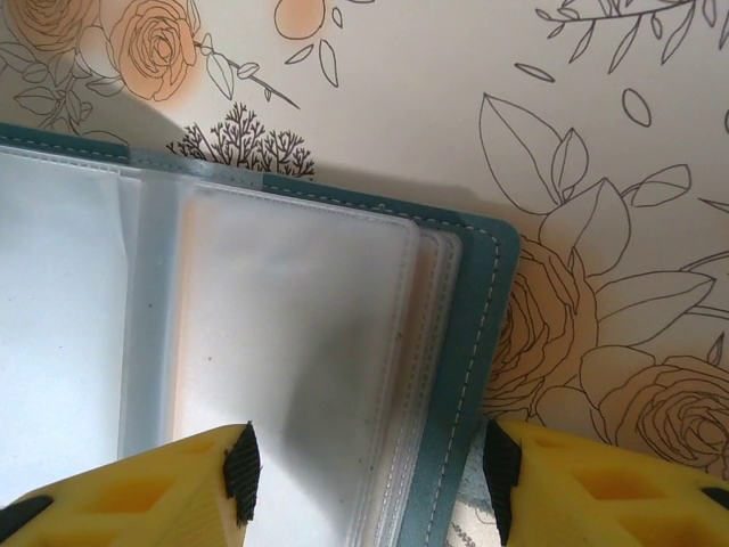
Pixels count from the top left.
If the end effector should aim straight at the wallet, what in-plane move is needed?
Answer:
left: 4.4cm, then up: 2.2cm
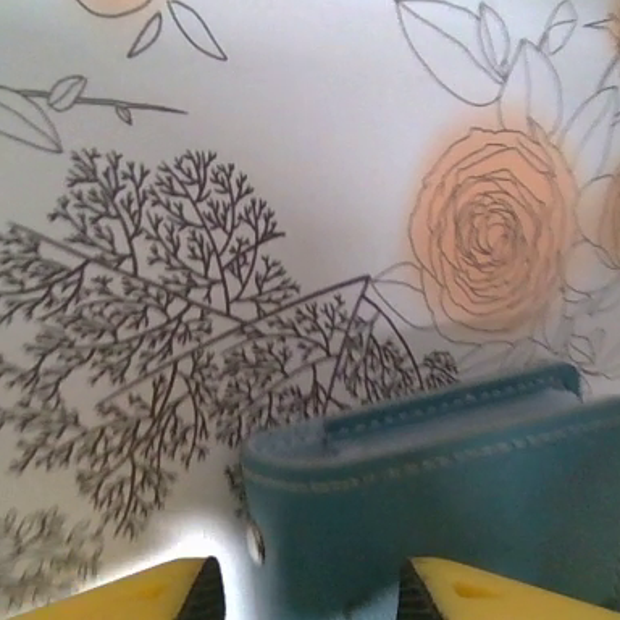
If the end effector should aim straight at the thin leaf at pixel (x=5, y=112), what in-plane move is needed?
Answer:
left: 4.1cm, then up: 6.5cm
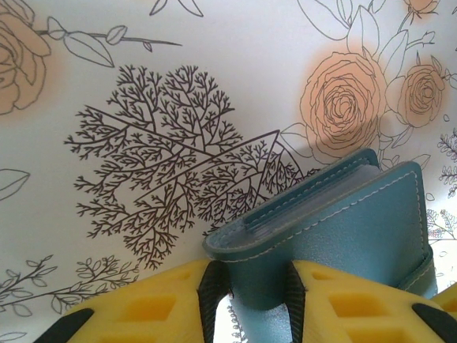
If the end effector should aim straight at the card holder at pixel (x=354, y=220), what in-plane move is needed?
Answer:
right: 3.2cm, then up: 1.4cm
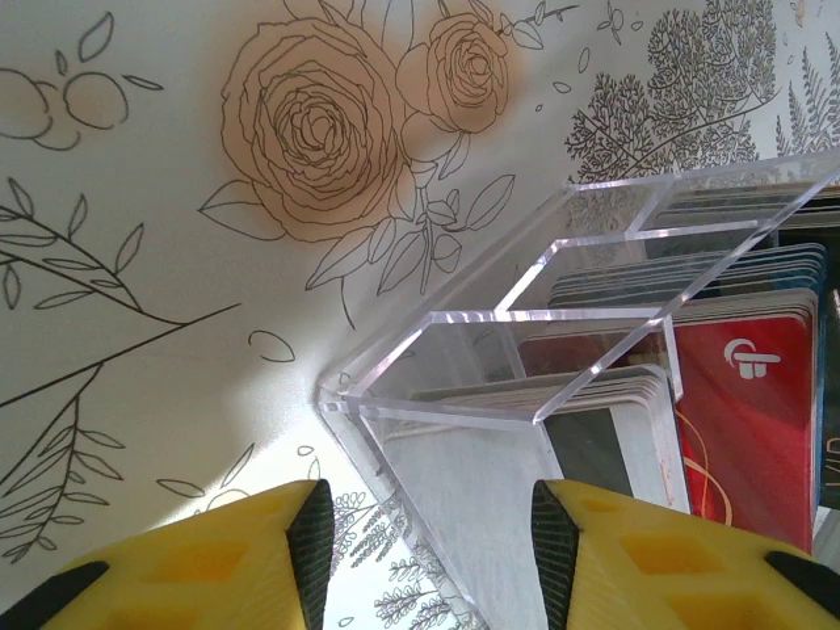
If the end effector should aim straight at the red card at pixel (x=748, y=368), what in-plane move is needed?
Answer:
right: 6.3cm, then up: 1.8cm
